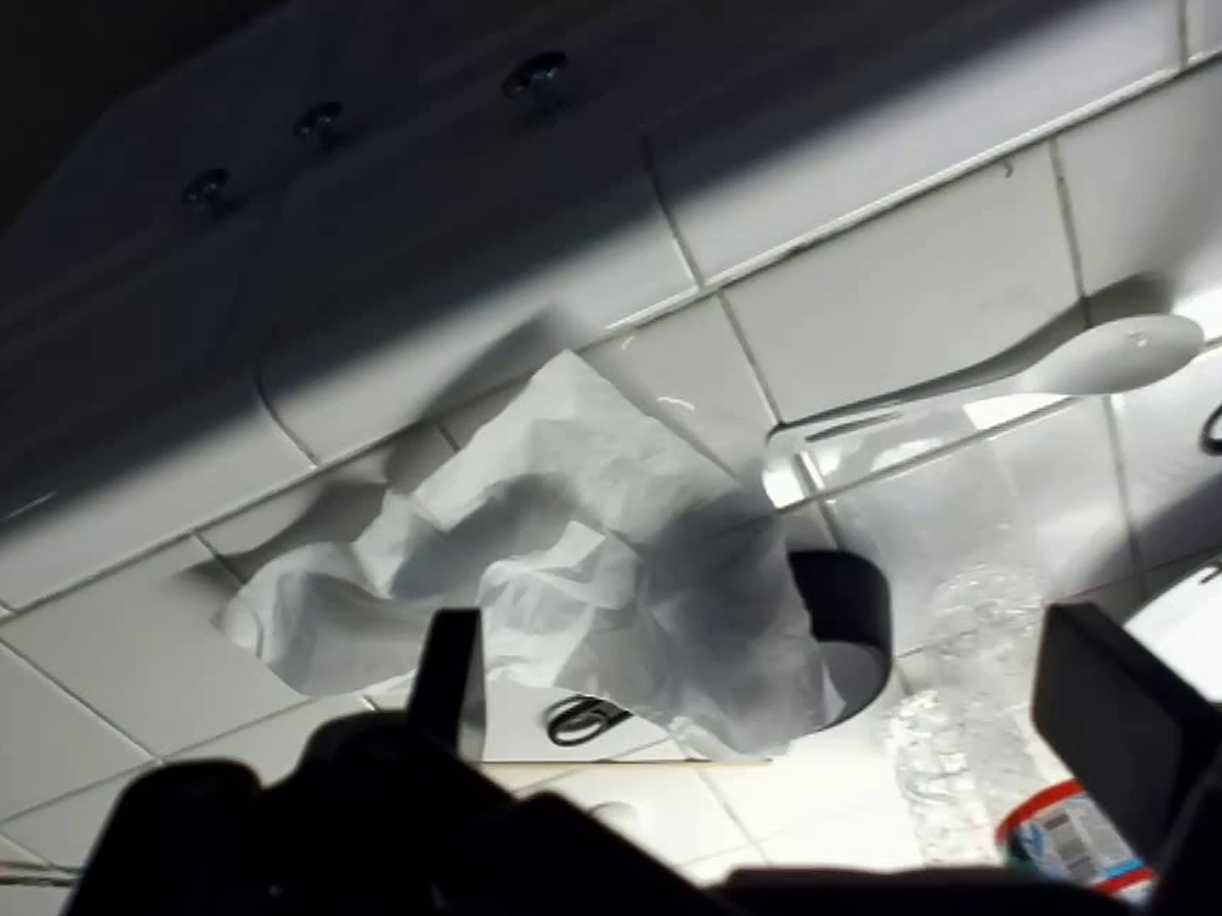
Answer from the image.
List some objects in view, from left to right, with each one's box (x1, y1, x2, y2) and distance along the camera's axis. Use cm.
- crumpled white paper towel: [220, 352, 840, 757]; 42.2 cm
- black scissors: [545, 695, 633, 747]; 49.0 cm
- metal spoon: [764, 314, 1204, 478]; 36.5 cm
- clear plastic bottle: [888, 564, 1067, 865]; 43.1 cm

